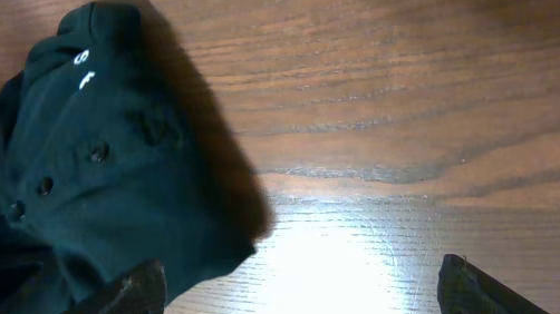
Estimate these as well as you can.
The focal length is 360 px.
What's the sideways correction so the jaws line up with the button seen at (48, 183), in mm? left 171 mm
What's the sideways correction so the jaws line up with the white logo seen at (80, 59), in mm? left 148 mm
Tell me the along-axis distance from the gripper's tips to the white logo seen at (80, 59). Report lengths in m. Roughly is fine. roughly 0.17 m
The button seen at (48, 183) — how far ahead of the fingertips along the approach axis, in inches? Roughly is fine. roughly 6 in
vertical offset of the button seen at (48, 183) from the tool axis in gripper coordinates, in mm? down 49 mm
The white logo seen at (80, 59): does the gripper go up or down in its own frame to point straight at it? up
